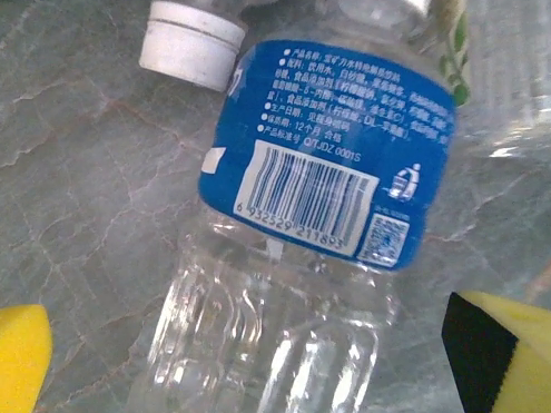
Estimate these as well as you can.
If the white cap near column 192, row 46 were pushed directly away from the blue-labelled bottle near column 325, row 163, would it move to the right or left in the image? left
If every pixel's y is replaced by the image height minus y, which side of the white cap near column 192, row 46 does the blue-labelled bottle near column 325, row 163 land on, left or right? right
